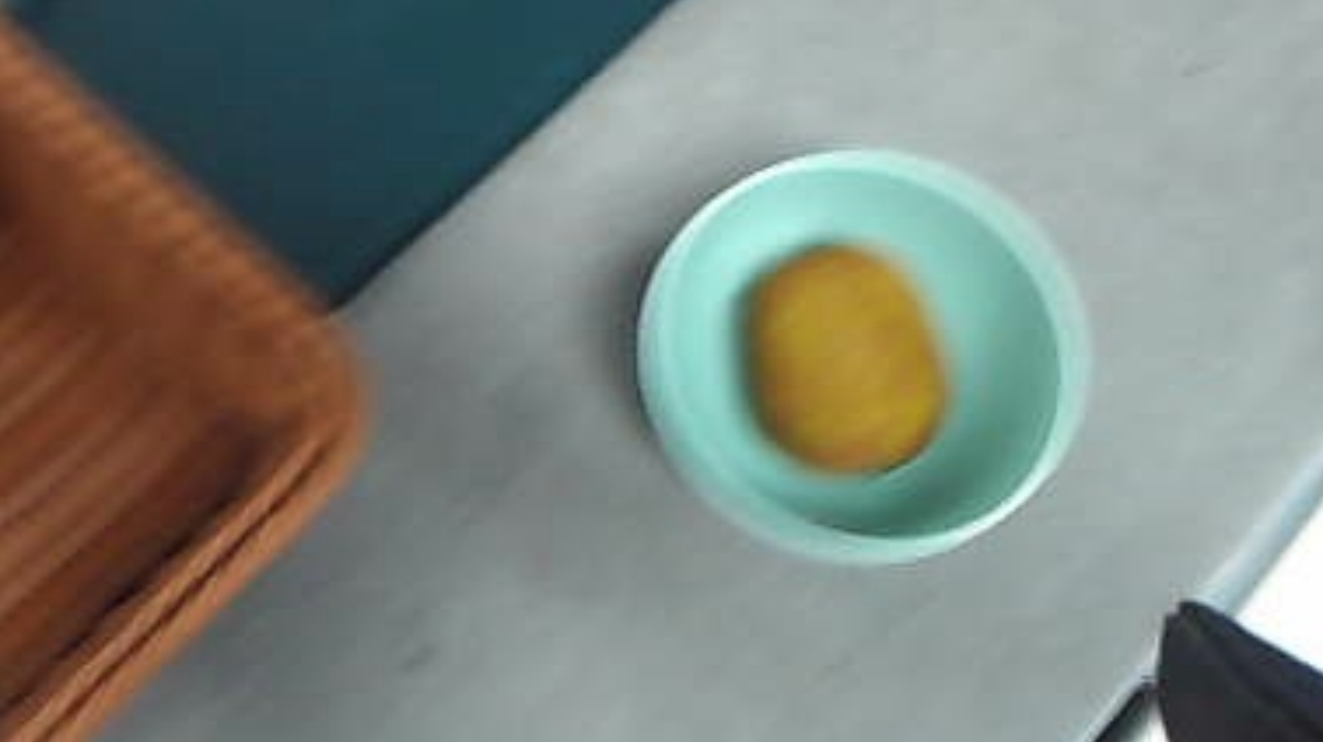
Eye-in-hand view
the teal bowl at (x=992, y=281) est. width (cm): 12
